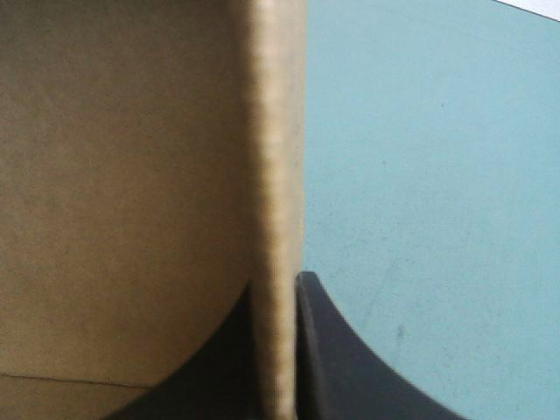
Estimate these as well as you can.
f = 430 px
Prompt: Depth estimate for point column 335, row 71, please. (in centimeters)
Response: The camera is 41.8 cm from point column 335, row 71.

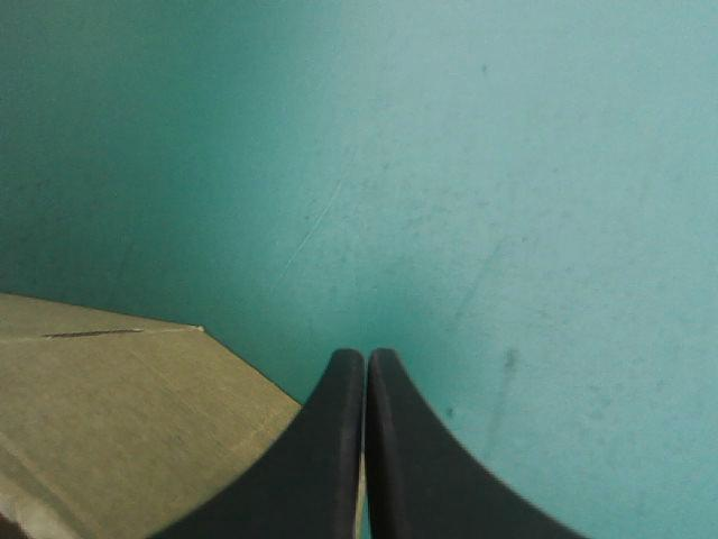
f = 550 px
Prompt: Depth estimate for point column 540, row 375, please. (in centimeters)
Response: The camera is 26.2 cm from point column 540, row 375.

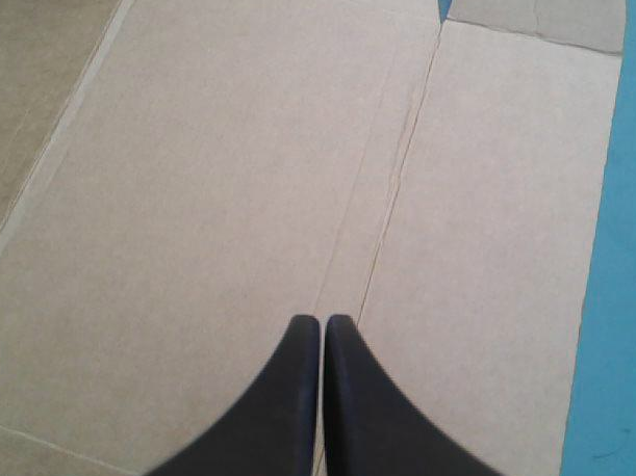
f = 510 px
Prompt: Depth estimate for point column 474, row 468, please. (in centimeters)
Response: The camera is 6.6 cm from point column 474, row 468.

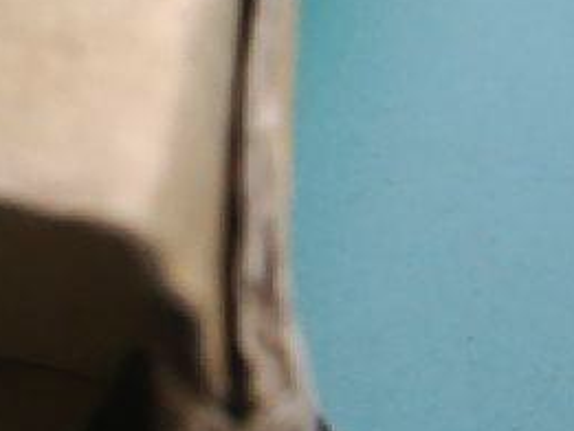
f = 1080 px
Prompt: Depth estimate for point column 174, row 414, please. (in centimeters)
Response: The camera is 10.3 cm from point column 174, row 414.

